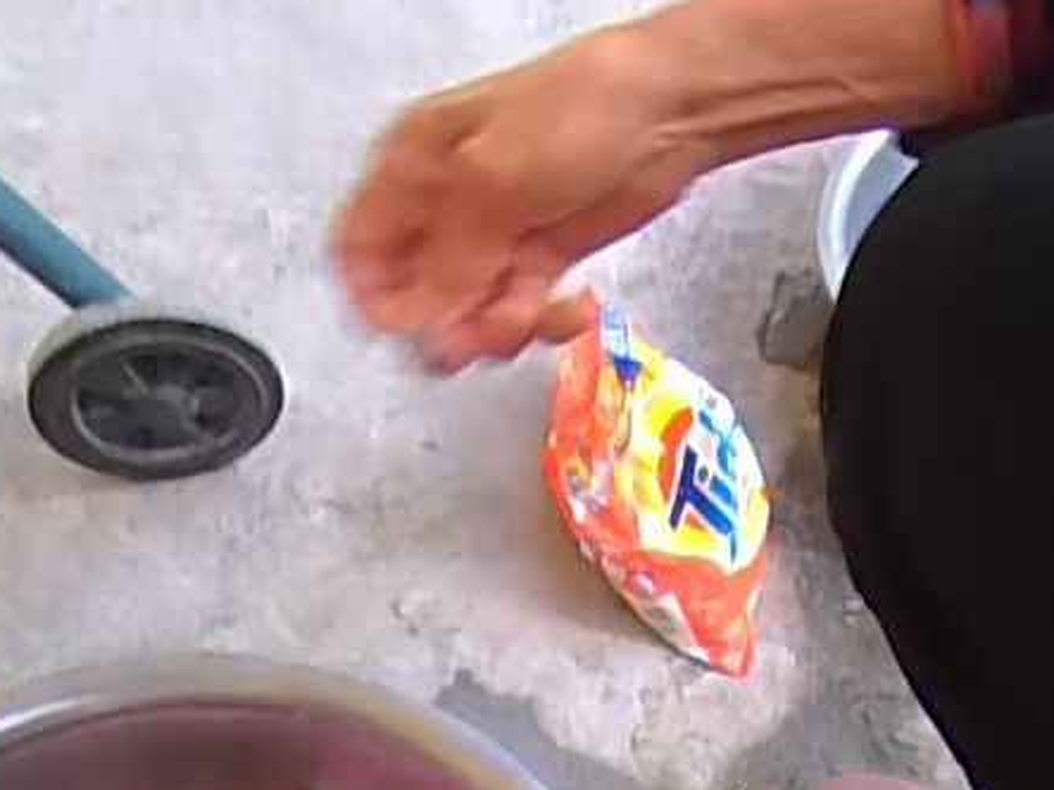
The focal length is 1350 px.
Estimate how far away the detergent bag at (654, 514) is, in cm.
77.0
